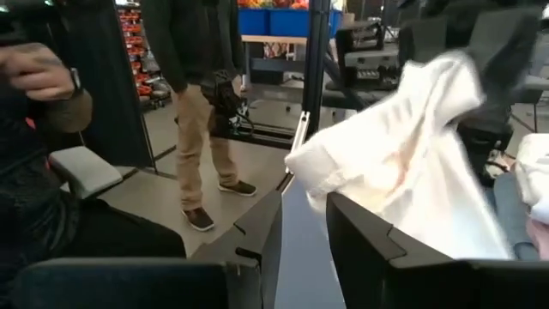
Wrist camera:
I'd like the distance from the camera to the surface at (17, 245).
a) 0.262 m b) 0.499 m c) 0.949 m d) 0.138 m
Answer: b)
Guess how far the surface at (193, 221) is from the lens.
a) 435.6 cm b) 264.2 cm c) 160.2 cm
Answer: c)
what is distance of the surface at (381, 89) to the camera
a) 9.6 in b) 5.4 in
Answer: a)
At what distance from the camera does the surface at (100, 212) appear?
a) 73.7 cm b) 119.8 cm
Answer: a)
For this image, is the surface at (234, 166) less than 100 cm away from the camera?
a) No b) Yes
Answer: a)
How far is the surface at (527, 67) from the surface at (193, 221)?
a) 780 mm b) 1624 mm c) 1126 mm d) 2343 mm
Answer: b)
